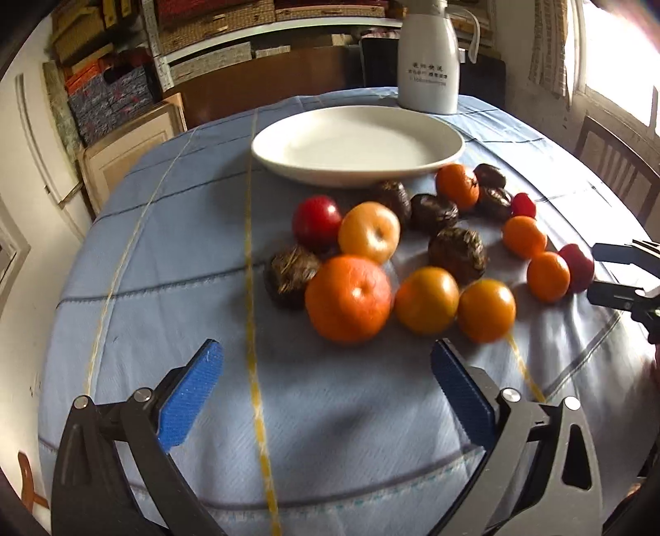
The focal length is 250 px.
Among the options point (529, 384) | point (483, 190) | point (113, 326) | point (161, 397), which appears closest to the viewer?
point (161, 397)

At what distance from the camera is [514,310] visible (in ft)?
0.380

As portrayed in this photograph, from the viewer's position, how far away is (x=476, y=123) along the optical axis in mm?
391

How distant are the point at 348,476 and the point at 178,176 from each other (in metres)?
0.415

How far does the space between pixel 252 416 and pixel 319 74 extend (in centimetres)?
130.5

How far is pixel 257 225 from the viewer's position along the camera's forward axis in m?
0.222

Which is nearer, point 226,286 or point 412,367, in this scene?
point 412,367

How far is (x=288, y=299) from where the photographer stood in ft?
0.494

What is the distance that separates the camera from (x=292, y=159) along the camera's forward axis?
0.286 metres

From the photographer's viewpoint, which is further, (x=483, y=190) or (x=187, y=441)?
(x=483, y=190)

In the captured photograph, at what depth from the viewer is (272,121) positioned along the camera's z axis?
1.455 feet

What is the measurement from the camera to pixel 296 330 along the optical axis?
15.1 cm

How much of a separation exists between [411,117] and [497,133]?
0.212m

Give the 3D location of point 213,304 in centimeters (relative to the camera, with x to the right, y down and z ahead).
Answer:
(-8.2, 2.4, 17.0)

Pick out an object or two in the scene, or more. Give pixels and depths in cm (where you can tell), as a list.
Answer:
- wooden chair (618, 165)
- empty white oval plate (356, 144): 30.4 cm
- large orange (348, 299): 11.7 cm

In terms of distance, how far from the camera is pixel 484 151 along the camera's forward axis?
30.0 centimetres

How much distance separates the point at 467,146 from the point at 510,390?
371 millimetres

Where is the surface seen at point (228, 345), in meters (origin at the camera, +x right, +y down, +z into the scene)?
(-0.062, 0.047, 0.148)
